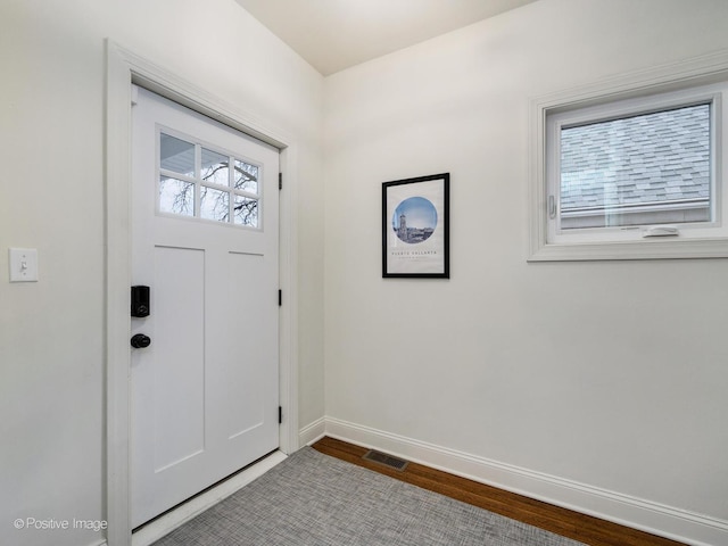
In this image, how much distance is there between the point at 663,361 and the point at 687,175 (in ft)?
3.04

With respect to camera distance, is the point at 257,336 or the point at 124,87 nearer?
the point at 124,87

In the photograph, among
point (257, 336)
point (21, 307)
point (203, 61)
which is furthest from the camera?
point (257, 336)

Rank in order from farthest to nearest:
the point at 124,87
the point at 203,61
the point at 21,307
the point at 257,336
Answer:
the point at 257,336, the point at 203,61, the point at 124,87, the point at 21,307

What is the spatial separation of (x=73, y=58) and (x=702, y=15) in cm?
272

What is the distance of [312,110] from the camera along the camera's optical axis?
2.46 metres

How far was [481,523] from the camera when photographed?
1596 millimetres

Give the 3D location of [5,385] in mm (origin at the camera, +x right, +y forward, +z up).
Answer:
(-1201, 1102, -375)

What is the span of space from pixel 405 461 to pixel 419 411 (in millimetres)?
338

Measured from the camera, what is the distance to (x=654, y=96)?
66.1 inches

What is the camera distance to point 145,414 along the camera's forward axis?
59.9 inches

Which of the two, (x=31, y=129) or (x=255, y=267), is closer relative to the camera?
(x=31, y=129)

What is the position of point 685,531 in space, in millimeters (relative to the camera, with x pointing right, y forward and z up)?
(1474, 1511, -1187)

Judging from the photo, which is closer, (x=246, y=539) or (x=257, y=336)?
(x=246, y=539)

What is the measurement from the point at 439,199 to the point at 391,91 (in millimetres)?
855

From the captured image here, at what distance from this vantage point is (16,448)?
112 centimetres

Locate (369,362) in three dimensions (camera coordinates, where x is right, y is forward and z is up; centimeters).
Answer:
(4, 236, -64)

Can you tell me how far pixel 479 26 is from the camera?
1.99 metres

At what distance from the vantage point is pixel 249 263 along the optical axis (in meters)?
2.04

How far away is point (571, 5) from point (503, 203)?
42.6 inches

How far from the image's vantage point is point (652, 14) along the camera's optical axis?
161cm

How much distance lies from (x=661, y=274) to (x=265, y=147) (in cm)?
231

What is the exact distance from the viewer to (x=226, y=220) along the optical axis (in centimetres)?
191
